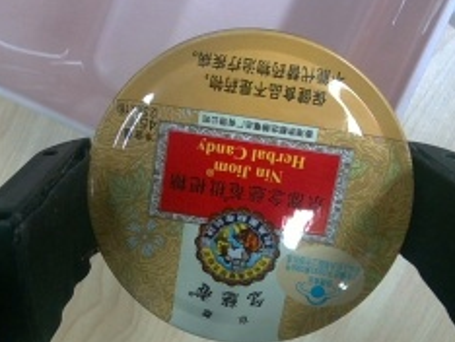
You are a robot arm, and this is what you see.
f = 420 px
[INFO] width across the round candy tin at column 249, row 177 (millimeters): 67
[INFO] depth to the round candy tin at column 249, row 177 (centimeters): 8.6
